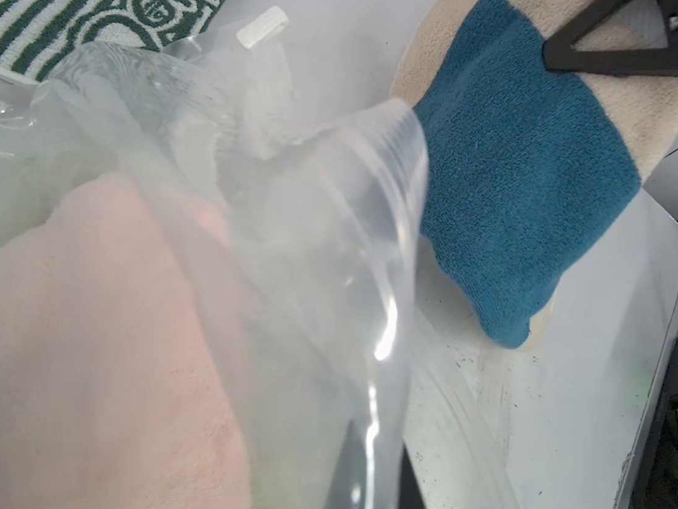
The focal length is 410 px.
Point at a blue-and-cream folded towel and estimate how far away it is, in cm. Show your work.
Location: (512, 171)
Opposite edges: (412, 40), (628, 203)
Size in pixels = √((628 − 412)² + (203 − 40)²) = 271 px
True size ≈ 17.9 cm
Depth = focal length × true size ÷ size in pixels = 410 × 17.9 ÷ 271 = 27.1 cm
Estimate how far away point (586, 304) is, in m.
0.410
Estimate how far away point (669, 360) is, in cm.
41.8
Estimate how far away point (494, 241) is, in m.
0.267
